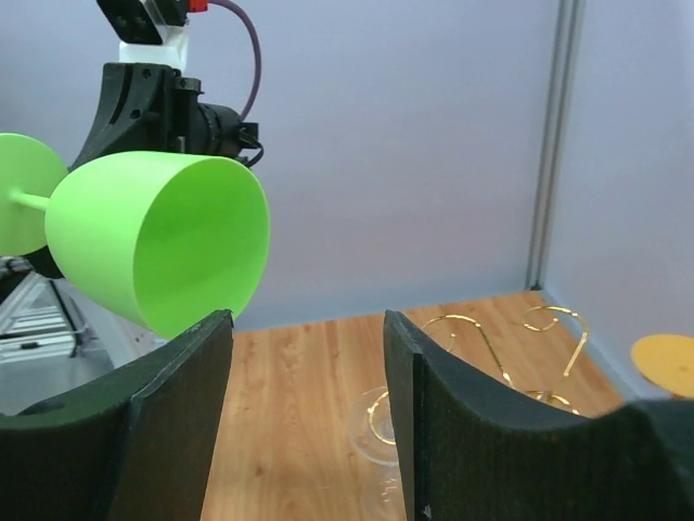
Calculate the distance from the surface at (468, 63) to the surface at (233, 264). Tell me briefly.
Around 29.1 in.
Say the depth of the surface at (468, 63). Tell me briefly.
32.4 in from the camera.
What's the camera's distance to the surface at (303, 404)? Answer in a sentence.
Its depth is about 31.9 in.
